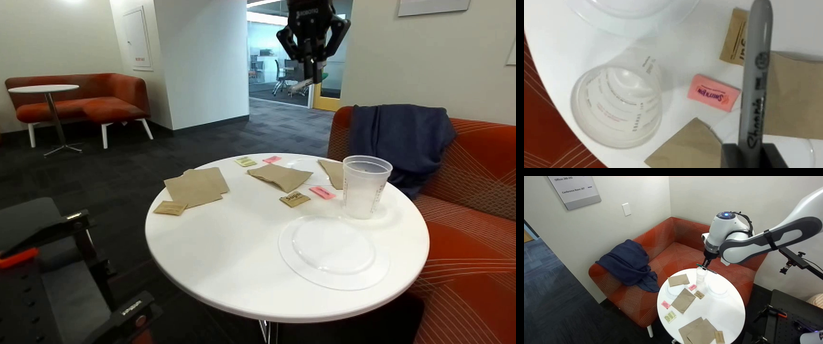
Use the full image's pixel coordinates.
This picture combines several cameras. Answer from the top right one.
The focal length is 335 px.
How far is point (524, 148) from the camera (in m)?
0.86
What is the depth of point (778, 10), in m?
0.39
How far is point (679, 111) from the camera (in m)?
0.45
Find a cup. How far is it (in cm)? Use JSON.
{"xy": [616, 105], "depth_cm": 41.3}
